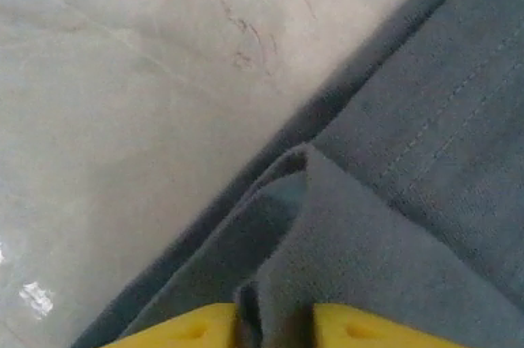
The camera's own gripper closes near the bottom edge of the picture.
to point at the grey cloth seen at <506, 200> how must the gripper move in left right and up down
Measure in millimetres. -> 52 mm right / 7 mm up
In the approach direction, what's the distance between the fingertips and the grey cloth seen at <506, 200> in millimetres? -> about 31 mm
